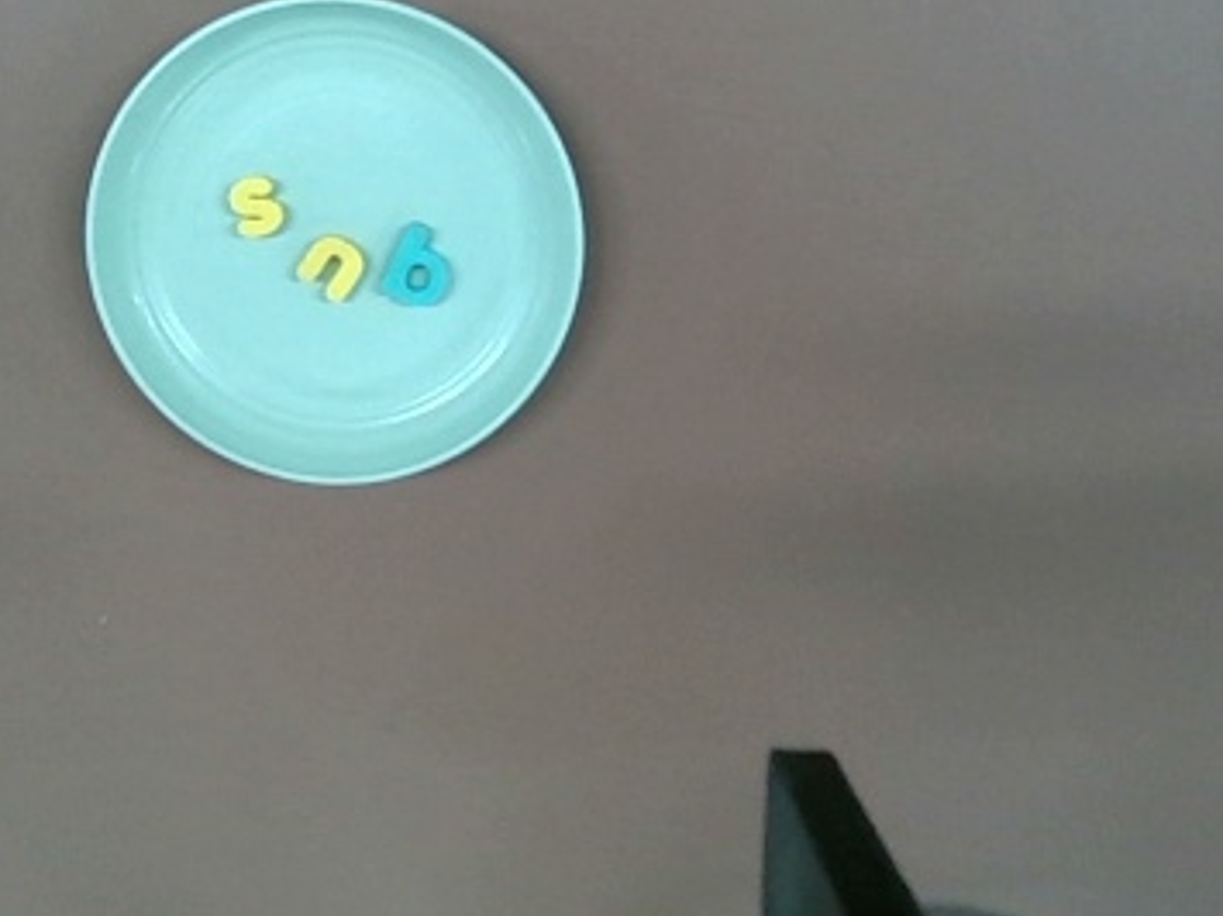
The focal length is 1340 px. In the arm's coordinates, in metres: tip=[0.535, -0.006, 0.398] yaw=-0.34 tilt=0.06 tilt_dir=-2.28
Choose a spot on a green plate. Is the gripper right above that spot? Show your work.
Green plate: at (335, 84)
Going straight down, the gripper lands at: (459, 272)
Offset right in the picture ~ -0.049 m
Offset up in the picture ~ 0.077 m
Picture right, in the arm's axes = (cos(yaw), sin(yaw)) = (cos(-0.34), sin(-0.34)) = (0.943, -0.333)
Picture up, in the arm's axes = (-sin(yaw), cos(yaw)) = (0.333, 0.943)
Move = offset right * picture right + offset up * picture up = -0.049 * (0.943, -0.333) + 0.077 * (0.333, 0.943) = (-0.021, 0.089) m
New position = tip + move = (0.535, -0.006) + (-0.021, 0.089) = (0.514, 0.083) m
Length of the move = sqrt((-0.021)**2 + 0.089**2) = 0.091 m
Lined up (within 0.02 m)? 0.091 >= 0.02, so no
